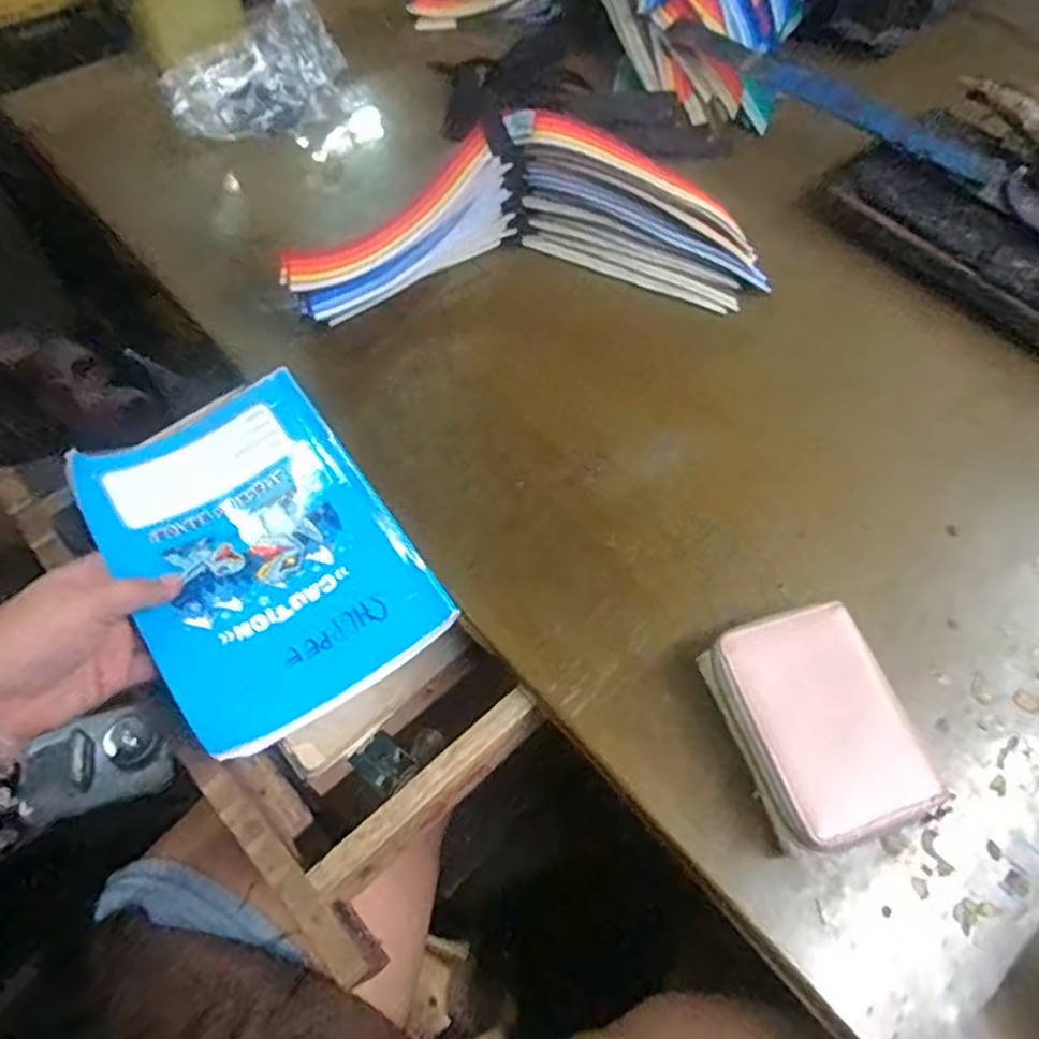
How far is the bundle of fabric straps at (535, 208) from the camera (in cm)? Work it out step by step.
Endpoints: (278, 263), (754, 248)
Actual span ≈ 34.8 cm
Span in the image = √((754 - 278)² + (263 - 248)²) = 476 px
Focal length ≈ 720 px
Distance = focal length × actual span / span in the image = 720 × 34.8 / 476 = 52.6 cm
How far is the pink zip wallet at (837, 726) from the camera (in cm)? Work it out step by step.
Endpoints: (764, 618), (875, 838)
Actual span ≈ 12.7 cm
Span in the image = √((875 - 764)² + (838 - 618)²) = 246 px
Distance = focal length × actual span / span in the image = 720 × 12.7 / 246 = 37.2 cm
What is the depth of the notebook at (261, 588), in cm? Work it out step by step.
Endpoints: (181, 420), (342, 702)
Actual span ≈ 18.9 cm
Span in the image = √((342 - 181)² + (702 - 420)²) = 325 px
Distance = focal length × actual span / span in the image = 720 × 18.9 / 325 = 41.9 cm
